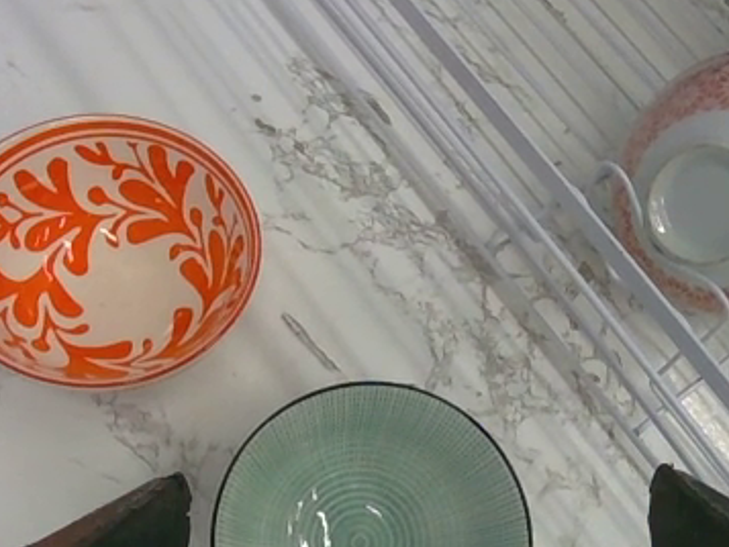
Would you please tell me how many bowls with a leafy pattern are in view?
There is one bowl with a leafy pattern.
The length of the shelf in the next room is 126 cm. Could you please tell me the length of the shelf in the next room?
The shelf in the next room is 126 cm long.
How far left/right must the TCP travel to sit in line with the green ribbed bowl at (370,541)?
0.021 meters left
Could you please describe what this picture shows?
Two bowls, one patterned and one ribbed, sit on a marble-look surface beside a wire rack holding another piece of dishware, with dark gripper tips at the lower edges.
Would the gripper still be short of the green ribbed bowl at (370,541) after advancing 0.1 meters in the direction it points?
No
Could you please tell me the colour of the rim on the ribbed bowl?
Black or very dark
